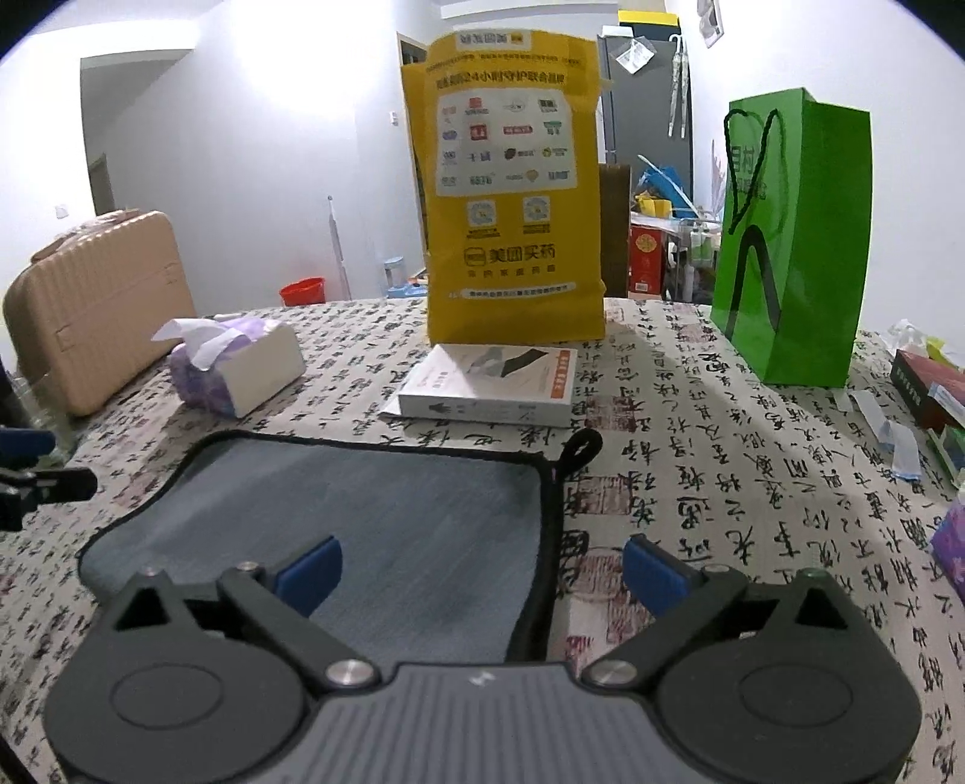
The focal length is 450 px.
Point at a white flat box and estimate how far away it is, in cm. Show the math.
Location: (490, 385)
Edges: (406, 378), (572, 388)
Apparent size = sqrt((572 - 406)^2 + (388 - 378)^2) = 166 px
Physical size: about 13.1 cm
Depth = focal length * physical size / apparent size = 450 * 13.1 / 166 = 35.5 cm
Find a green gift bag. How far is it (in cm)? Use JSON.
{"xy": [795, 242], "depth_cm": 27.2}
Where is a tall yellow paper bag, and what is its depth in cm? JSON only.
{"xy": [512, 199], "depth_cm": 33.5}
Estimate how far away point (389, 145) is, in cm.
256.9
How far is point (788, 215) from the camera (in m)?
0.271
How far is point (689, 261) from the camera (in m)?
1.648
